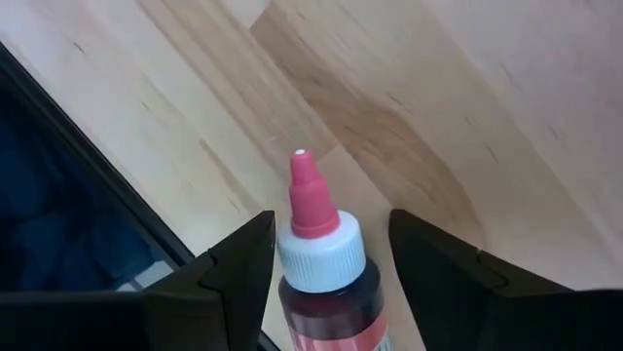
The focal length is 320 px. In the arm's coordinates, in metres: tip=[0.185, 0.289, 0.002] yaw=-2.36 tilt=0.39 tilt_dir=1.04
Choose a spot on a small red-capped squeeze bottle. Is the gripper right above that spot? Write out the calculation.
Small red-capped squeeze bottle: at (329, 286)
Where the gripper would land: (341, 227)
Error right in the picture ≈ 0.004 m
Error up in the picture ≈ -0.005 m
Picture right, in the arm's axes = (cos(yaw), sin(yaw)) = (cos(-2.36), sin(-2.36)) = (-0.710, -0.704)
Picture up, in the arm's axes = (-sin(yaw), cos(yaw)) = (0.704, -0.710)
Move = error right × picture right + error up × picture up = 0.004 × (-0.710, -0.704) + (-0.005) × (0.704, -0.710) = (-0.006, 0.001) m
Goal = tip + move = (0.185, 0.289) + (-0.006, 0.001) = (0.179, 0.290) m
Distance to move = √((-0.006)² + 0.001²) = 0.006 m
Lined up (within 0.02 m)? 0.006 < 0.02, so yes
